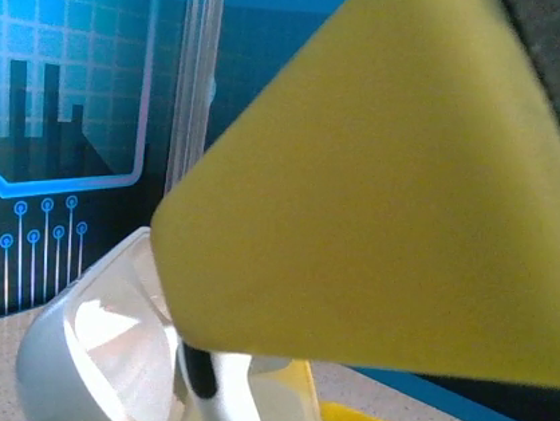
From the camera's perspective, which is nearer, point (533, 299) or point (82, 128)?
point (533, 299)

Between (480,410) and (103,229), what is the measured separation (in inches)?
21.10

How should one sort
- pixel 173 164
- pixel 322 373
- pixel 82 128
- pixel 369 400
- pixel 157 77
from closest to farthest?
pixel 369 400 → pixel 322 373 → pixel 82 128 → pixel 157 77 → pixel 173 164

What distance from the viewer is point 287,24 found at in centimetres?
70.3

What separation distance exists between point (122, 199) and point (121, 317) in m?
0.707

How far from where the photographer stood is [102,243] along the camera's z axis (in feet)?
2.383

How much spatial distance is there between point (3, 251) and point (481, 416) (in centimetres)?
59.2

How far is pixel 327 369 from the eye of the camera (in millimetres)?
617

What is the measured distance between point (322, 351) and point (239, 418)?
0.072 feet

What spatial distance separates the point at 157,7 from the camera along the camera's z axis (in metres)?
0.705

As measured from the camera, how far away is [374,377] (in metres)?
0.621

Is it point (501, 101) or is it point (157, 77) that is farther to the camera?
point (157, 77)

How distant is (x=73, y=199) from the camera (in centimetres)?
66.6

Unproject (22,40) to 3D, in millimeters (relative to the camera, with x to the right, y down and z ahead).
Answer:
(-283, -186, 557)

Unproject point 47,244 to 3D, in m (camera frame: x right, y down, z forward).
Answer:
(-0.301, 0.044, 0.650)

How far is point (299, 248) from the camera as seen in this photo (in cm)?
4.3

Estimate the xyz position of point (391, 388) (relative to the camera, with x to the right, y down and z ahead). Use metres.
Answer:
(0.129, 0.206, 0.606)

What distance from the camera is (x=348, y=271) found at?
41 mm

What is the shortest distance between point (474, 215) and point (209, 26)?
766 millimetres

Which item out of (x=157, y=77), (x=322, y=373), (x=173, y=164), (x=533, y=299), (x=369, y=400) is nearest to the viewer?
(x=533, y=299)

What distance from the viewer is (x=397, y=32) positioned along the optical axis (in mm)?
38

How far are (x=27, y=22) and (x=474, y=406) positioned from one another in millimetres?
668

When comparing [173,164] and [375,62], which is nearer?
[375,62]
